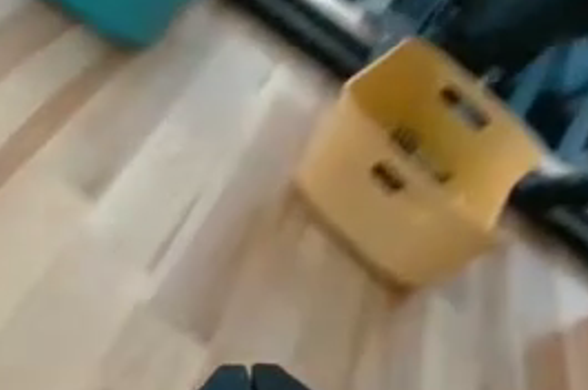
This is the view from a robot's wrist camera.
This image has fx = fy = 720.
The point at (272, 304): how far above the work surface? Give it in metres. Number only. 0.000
